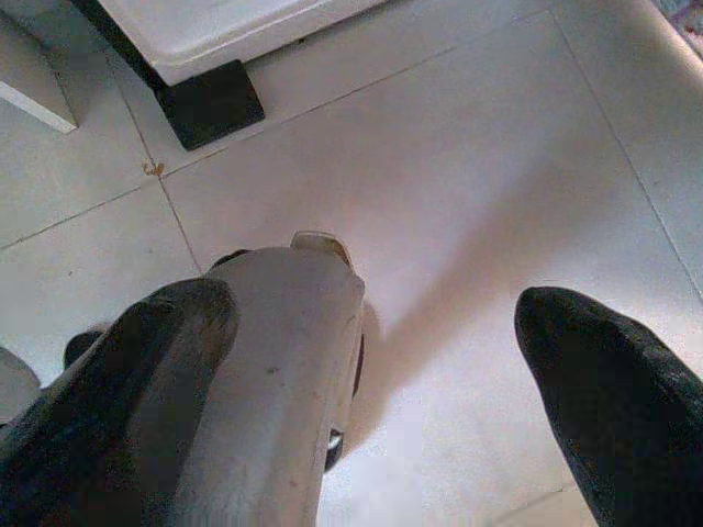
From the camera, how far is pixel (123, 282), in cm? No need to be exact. 58 cm
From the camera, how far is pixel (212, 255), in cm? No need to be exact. 58 cm
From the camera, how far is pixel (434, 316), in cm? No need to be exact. 59 cm
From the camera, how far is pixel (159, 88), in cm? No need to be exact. 56 cm
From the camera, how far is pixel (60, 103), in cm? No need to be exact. 58 cm
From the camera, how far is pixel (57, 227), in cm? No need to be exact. 59 cm
